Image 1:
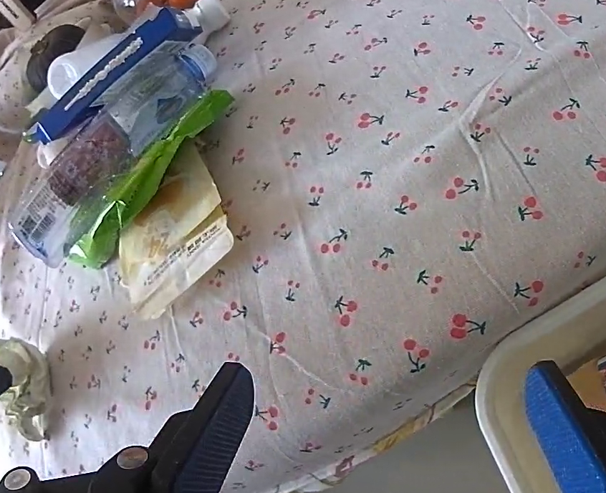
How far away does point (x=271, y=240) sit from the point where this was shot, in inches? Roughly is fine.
Maybe 11 in.
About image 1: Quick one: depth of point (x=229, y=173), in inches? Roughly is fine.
It's about 13 in away.
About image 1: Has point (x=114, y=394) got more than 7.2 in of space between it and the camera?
yes
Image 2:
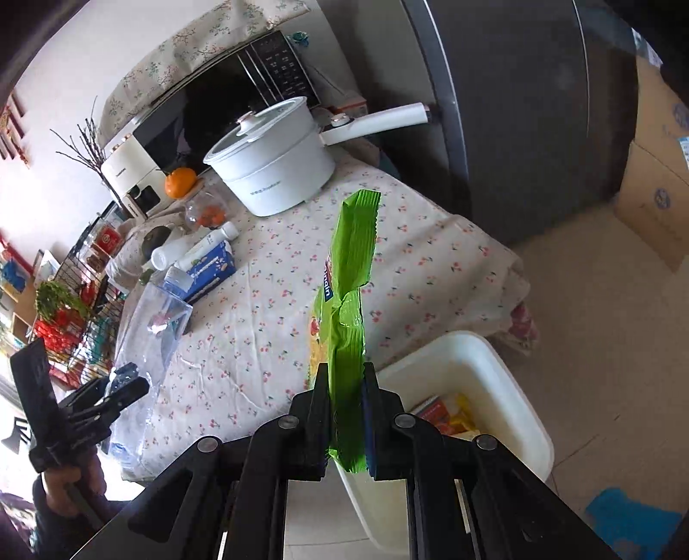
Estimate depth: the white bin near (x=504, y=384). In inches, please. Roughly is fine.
Estimated at 10 in.
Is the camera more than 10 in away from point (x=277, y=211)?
yes
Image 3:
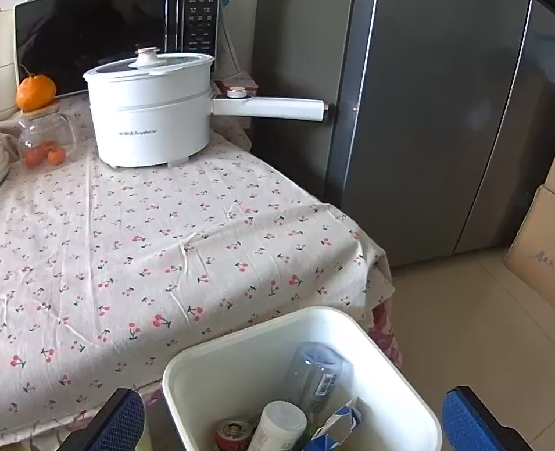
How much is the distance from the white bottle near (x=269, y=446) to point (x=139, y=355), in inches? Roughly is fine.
Close to 7 in.
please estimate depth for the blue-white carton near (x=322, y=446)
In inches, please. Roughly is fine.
Roughly 13 in from the viewpoint.
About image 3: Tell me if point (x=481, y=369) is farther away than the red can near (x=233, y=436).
yes
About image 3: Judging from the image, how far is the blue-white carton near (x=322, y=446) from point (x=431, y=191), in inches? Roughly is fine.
It's about 24 in.
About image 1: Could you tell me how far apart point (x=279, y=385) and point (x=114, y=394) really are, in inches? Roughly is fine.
Best guess: 6 in.
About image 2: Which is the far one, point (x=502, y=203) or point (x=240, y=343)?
Point (x=502, y=203) is further.
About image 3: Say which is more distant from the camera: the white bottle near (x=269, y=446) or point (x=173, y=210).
That's point (x=173, y=210).
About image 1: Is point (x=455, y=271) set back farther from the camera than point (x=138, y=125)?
no
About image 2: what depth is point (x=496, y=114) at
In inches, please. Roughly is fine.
I'd estimate 12 in.
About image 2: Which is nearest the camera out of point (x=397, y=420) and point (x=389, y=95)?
point (x=397, y=420)
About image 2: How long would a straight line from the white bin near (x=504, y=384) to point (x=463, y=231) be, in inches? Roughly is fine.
Around 8 in.
